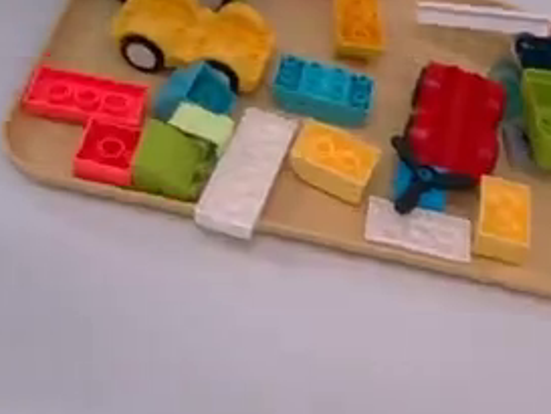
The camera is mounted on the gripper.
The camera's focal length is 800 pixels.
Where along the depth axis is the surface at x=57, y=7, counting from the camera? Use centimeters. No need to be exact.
It's about 56 cm away.

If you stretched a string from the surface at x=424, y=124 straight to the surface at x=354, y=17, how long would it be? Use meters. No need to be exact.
Approximately 0.11 m.

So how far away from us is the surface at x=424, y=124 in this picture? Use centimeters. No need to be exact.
50 cm or so.

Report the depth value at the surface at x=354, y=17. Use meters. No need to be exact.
0.56 m or so.

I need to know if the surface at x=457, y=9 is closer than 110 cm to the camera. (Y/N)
Y.

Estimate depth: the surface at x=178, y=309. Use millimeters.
Roughly 430 mm from the viewpoint.

